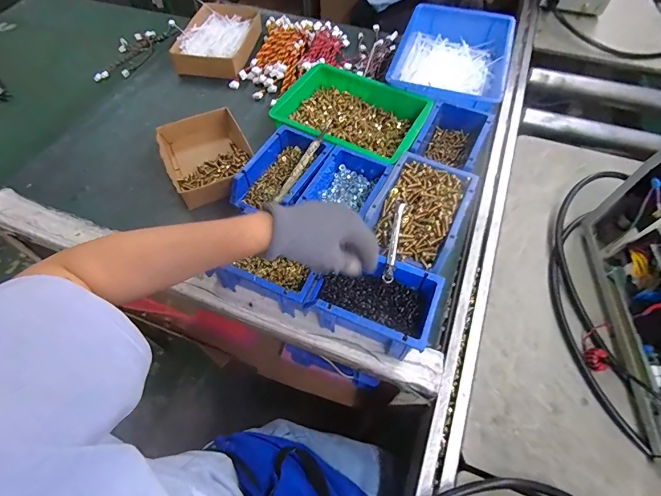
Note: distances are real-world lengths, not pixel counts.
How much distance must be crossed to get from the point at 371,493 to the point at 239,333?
0.50m

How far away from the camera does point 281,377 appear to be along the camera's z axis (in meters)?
0.80

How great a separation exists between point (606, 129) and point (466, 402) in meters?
0.64

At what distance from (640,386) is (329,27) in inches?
34.85

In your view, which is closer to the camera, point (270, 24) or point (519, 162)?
point (519, 162)

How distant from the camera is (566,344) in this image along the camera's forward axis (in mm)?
493

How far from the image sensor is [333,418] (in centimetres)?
103.3

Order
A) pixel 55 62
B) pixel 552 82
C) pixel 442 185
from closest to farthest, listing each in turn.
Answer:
1. pixel 442 185
2. pixel 552 82
3. pixel 55 62

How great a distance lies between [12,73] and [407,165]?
111.0 cm

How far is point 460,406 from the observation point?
459 mm

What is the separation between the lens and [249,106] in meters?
0.73

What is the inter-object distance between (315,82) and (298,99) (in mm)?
56

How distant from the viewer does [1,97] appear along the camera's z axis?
847 millimetres

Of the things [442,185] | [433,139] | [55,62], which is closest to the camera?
[442,185]

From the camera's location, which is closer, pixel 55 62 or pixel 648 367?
pixel 648 367

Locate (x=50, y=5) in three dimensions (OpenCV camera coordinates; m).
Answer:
(-0.808, -0.698, 1.020)

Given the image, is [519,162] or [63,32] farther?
[63,32]

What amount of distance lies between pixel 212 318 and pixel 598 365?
2.513 feet

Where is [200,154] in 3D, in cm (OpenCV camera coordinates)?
(-23.7, -17.1, 64.4)

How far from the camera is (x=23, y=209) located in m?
0.58

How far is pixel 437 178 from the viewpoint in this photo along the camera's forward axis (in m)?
0.53

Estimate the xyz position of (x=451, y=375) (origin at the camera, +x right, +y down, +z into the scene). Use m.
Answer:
(0.162, 0.172, 0.476)

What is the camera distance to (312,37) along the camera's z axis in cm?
82.3
